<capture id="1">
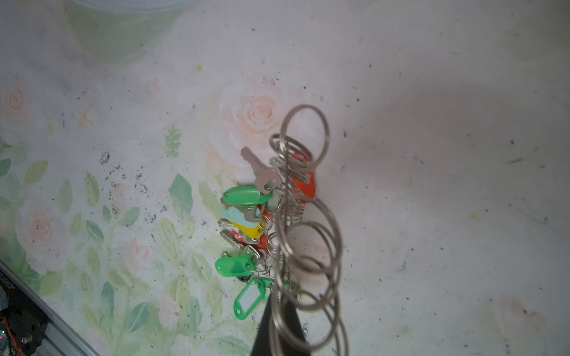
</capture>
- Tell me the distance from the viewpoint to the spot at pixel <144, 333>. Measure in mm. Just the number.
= 261
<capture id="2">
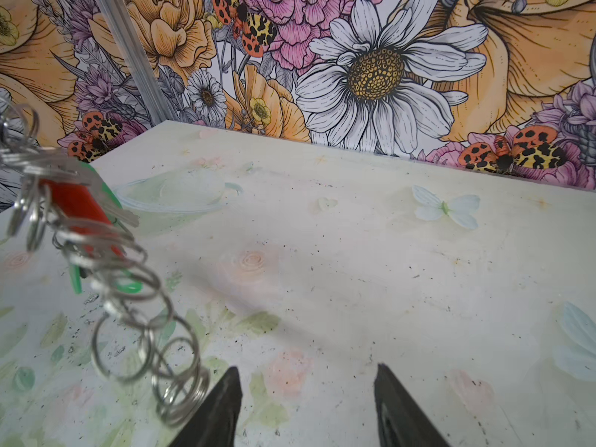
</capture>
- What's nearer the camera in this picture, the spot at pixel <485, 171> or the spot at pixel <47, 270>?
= spot at pixel <47, 270>
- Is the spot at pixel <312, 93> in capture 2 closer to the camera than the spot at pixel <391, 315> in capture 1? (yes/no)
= no
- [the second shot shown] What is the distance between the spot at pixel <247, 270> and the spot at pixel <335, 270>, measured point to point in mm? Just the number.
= 120
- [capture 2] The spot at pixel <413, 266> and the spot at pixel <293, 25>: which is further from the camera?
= spot at pixel <293, 25>
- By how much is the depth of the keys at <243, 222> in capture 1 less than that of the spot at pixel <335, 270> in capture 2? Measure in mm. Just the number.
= 144
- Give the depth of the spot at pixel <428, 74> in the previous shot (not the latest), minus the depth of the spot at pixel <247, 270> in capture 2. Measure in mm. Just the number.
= -176
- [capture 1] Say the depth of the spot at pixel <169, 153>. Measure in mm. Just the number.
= 237
